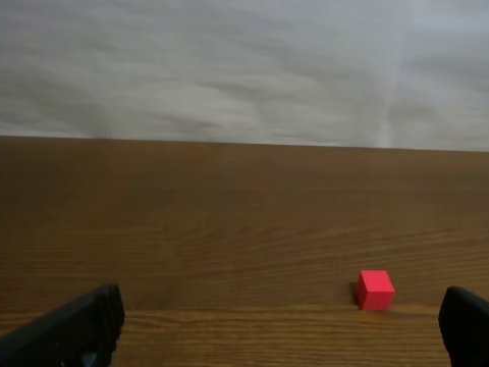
Quick check: width of the small red cube?
Options: 23 mm | 35 mm | 15 mm | 10 mm
35 mm
